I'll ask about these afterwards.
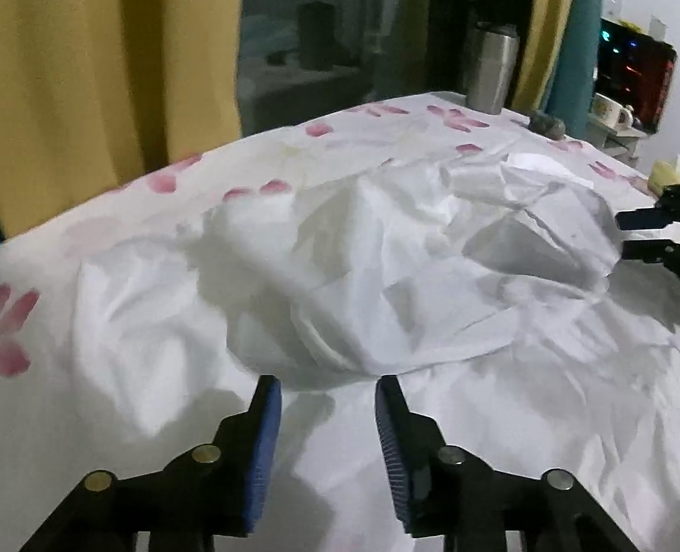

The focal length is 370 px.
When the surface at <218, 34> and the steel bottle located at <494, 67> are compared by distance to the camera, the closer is the surface at <218, 34>.
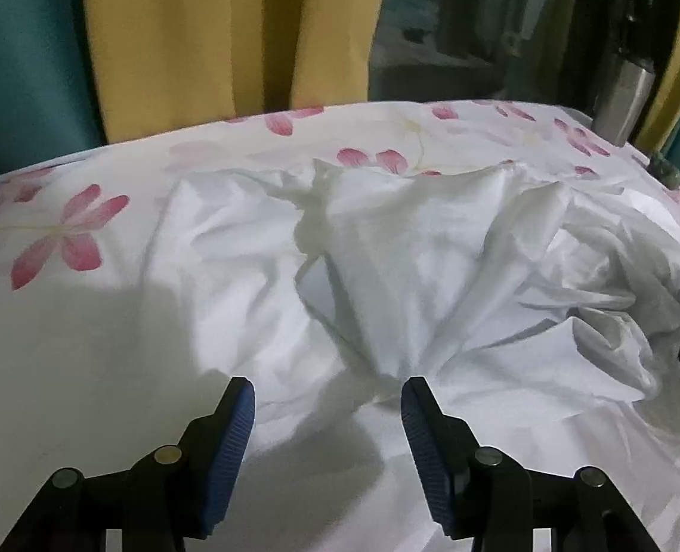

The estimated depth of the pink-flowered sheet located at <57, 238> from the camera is 0.198 m.
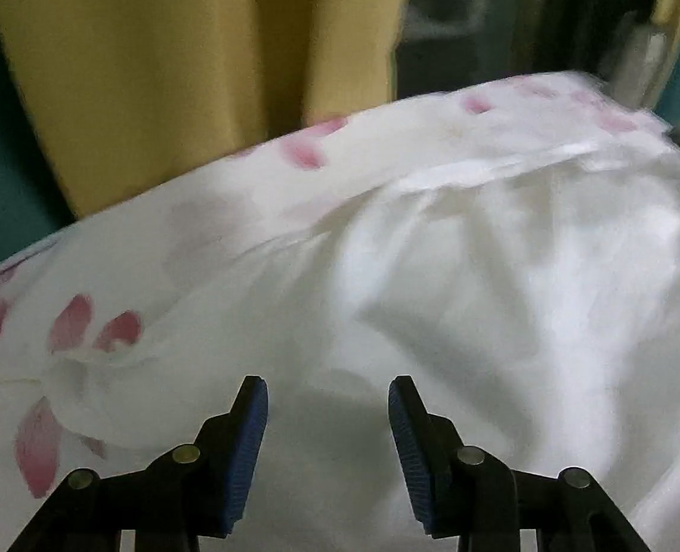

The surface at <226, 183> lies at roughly 0.236 m from the camera.
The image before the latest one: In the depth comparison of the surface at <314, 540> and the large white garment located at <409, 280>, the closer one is the surface at <314, 540>.
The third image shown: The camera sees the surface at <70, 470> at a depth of 0.112 m.
